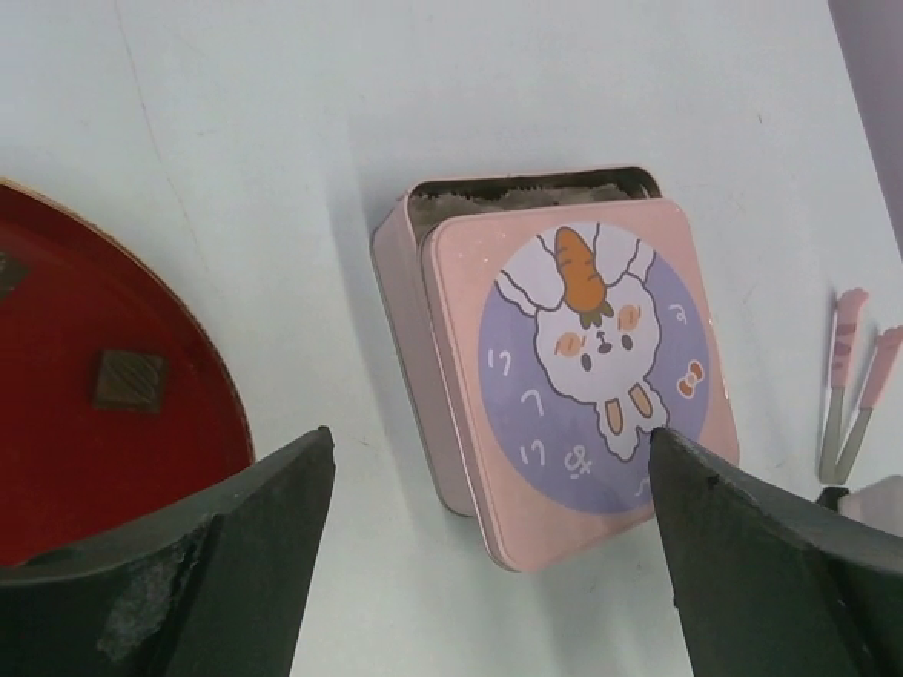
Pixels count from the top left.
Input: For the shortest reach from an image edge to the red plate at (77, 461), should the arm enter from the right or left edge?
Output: left
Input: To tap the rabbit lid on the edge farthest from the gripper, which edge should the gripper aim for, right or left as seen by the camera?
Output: right
